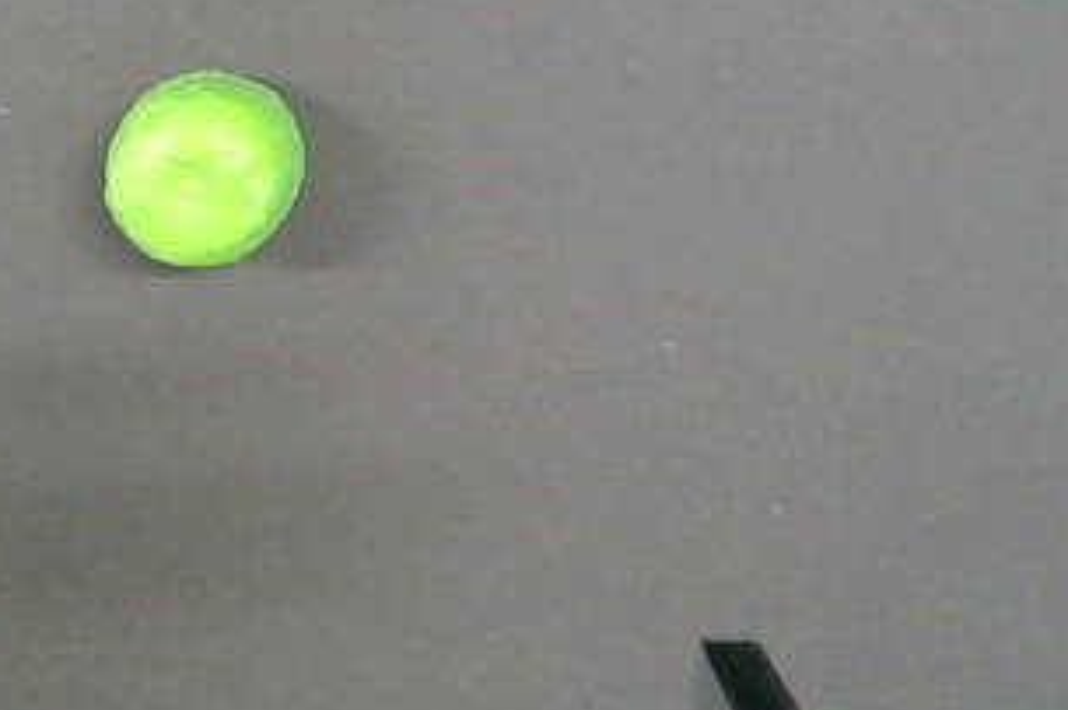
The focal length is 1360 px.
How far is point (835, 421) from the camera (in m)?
0.577
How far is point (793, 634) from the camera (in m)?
0.594
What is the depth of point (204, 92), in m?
0.507
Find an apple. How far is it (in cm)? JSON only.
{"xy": [204, 169], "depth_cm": 49.3}
